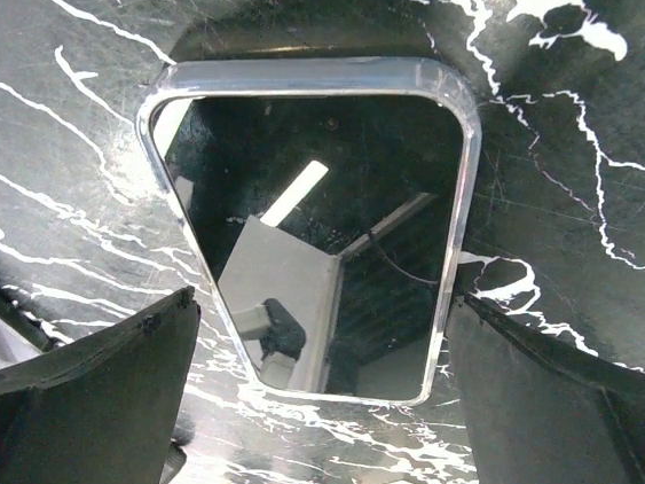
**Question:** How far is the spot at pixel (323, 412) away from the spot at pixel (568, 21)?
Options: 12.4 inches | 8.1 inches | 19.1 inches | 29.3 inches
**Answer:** 8.1 inches

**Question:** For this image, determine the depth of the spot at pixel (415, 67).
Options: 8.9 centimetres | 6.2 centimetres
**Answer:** 8.9 centimetres

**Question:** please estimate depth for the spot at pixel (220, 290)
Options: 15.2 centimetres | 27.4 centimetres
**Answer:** 15.2 centimetres

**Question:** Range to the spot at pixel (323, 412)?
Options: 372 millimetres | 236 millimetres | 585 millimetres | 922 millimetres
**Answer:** 236 millimetres

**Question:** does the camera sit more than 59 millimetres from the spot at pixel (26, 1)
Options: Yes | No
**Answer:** Yes

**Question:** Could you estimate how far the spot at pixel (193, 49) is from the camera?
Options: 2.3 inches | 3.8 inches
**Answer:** 3.8 inches

